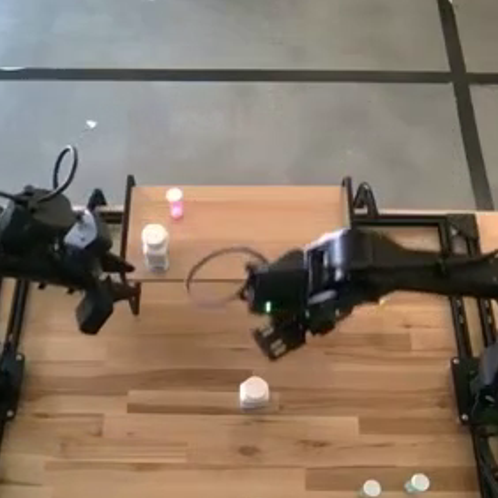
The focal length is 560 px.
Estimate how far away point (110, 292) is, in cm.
74.7
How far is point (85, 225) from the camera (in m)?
0.743
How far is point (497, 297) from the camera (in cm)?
63.9
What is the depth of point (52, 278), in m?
0.743
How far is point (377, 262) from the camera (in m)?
0.603
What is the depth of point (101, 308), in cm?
72.5
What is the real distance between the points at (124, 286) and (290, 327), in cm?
24.3
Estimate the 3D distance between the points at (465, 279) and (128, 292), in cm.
44.8
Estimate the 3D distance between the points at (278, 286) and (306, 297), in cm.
3.5
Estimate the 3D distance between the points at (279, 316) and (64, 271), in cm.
30.0
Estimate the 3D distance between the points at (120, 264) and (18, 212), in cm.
21.3
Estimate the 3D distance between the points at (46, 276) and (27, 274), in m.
0.025
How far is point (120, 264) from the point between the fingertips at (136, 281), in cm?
3.5
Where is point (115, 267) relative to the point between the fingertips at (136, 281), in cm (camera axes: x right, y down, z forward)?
-3.1, -2.1, -0.5
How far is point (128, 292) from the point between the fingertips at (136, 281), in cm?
4.1
